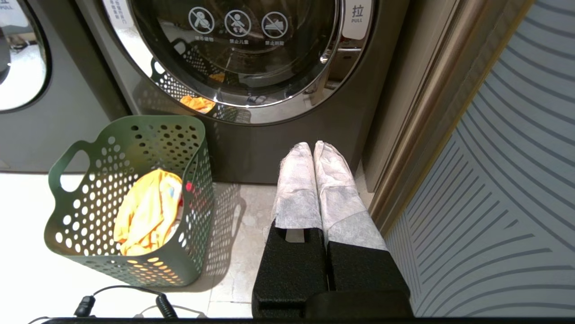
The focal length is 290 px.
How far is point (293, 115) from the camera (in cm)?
71.2
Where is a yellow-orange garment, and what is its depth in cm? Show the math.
Position in the image: (148, 208)
Edge pixels: (122, 203), (172, 223)
Apparent span = √((172 − 122)² + (223 − 203)²) = 54 px
Physical span ≈ 14.0 cm
Depth = focal length × physical span ÷ apparent span = 290 × 14.0 ÷ 54 = 75.2 cm
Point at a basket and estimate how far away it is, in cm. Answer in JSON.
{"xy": [144, 143], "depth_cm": 80.1}
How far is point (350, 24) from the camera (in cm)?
55.4
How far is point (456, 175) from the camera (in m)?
0.30
